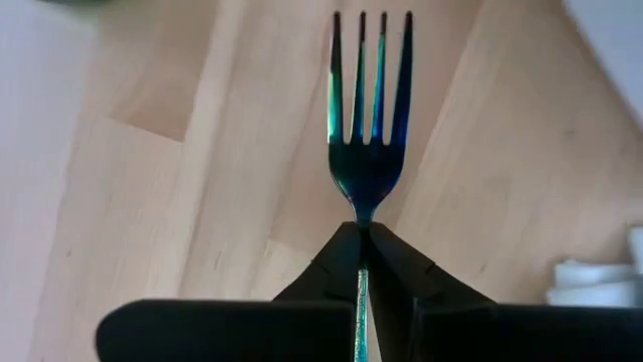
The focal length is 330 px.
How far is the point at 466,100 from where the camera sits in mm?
120

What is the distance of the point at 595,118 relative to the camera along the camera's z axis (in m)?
0.116

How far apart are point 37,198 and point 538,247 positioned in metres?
0.212

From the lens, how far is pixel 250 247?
0.134 metres

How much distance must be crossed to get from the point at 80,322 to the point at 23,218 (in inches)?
2.13

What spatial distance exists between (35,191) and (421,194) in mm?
167

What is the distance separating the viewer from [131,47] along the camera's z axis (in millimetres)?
130

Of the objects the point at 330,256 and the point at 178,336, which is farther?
the point at 330,256

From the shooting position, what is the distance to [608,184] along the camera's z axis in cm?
11.8

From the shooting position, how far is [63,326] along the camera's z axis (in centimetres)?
15.1

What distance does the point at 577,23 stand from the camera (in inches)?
4.43

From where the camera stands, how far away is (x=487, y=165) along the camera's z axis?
0.402 ft

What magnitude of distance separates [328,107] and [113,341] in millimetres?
102

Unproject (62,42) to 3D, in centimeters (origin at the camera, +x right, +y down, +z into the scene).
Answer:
(-10.7, -5.8, 13.2)

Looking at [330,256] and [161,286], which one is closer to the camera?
[330,256]

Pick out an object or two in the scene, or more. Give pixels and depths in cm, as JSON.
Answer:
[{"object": "blue fork", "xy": [368, 169], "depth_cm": 10.6}]

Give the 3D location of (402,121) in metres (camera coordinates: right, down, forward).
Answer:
(0.026, -0.021, 0.108)
